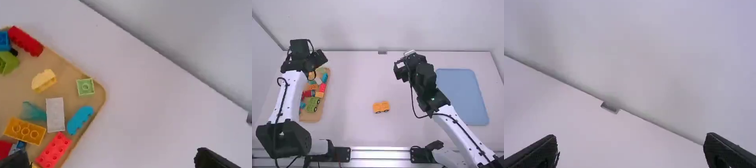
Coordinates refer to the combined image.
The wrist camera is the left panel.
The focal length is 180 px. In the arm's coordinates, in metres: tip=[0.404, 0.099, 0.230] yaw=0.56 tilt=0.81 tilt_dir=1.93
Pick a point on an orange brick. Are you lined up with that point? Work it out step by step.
Orange brick: at (25, 130)
Spot straight below the gripper: (85, 156)
Gap right in the image ≈ -0.108 m
Gap up in the image ≈ 0.043 m
Image right, in the arm's axes = (cos(yaw), sin(yaw)) = (cos(0.56), sin(0.56)) = (0.847, 0.531)
Image up, in the arm's axes = (-sin(yaw), cos(yaw)) = (-0.531, 0.847)
Move = gap right × image right + gap up × image up = -0.108 × (0.847, 0.531) + 0.043 × (-0.531, 0.847) = (-0.114, -0.021) m
New position = tip + move = (0.404, 0.099) + (-0.114, -0.021) = (0.290, 0.078) m
Length of the move = √((-0.114)² + (-0.021)²) = 0.116 m
Lined up (within 0.02 m)? 0.116 ≥ 0.02, so no
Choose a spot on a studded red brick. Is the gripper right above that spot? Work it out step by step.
Studded red brick: at (54, 150)
Spot straight below the gripper: (85, 156)
Gap right in the image ≈ -0.057 m
Gap up in the image ≈ 0.010 m
Image right, in the arm's axes = (cos(yaw), sin(yaw)) = (cos(0.56), sin(0.56)) = (0.847, 0.531)
Image up, in the arm's axes = (-sin(yaw), cos(yaw)) = (-0.531, 0.847)
Move = gap right × image right + gap up × image up = -0.057 × (0.847, 0.531) + 0.010 × (-0.531, 0.847) = (-0.054, -0.022) m
New position = tip + move = (0.404, 0.099) + (-0.054, -0.022) = (0.350, 0.077) m
Length of the move = √((-0.054)² + (-0.022)²) = 0.058 m
Lined up (within 0.02 m)? 0.058 ≥ 0.02, so no
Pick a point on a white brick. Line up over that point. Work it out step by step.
White brick: at (55, 114)
Spot straight below the gripper: (85, 156)
Gap right in the image ≈ -0.061 m
Gap up in the image ≈ 0.075 m
Image right, in the arm's axes = (cos(yaw), sin(yaw)) = (cos(0.56), sin(0.56)) = (0.847, 0.531)
Image up, in the arm's axes = (-sin(yaw), cos(yaw)) = (-0.531, 0.847)
Move = gap right × image right + gap up × image up = -0.061 × (0.847, 0.531) + 0.075 × (-0.531, 0.847) = (-0.091, 0.031) m
New position = tip + move = (0.404, 0.099) + (-0.091, 0.031) = (0.313, 0.130) m
Length of the move = √((-0.091)² + 0.031²) = 0.096 m
Lined up before moving (within 0.02 m)? 0.096 ≥ 0.02, so no
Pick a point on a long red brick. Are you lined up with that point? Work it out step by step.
Long red brick: at (26, 40)
Spot straight below the gripper: (85, 156)
Gap right in the image ≈ -0.128 m
Gap up in the image ≈ 0.215 m
Image right, in the arm's axes = (cos(yaw), sin(yaw)) = (cos(0.56), sin(0.56)) = (0.847, 0.531)
Image up, in the arm's axes = (-sin(yaw), cos(yaw)) = (-0.531, 0.847)
Move = gap right × image right + gap up × image up = -0.128 × (0.847, 0.531) + 0.215 × (-0.531, 0.847) = (-0.223, 0.114) m
New position = tip + move = (0.404, 0.099) + (-0.223, 0.114) = (0.181, 0.213) m
Length of the move = √((-0.223)² + 0.114²) = 0.250 m
Lined up (within 0.02 m)? 0.250 ≥ 0.02, so no
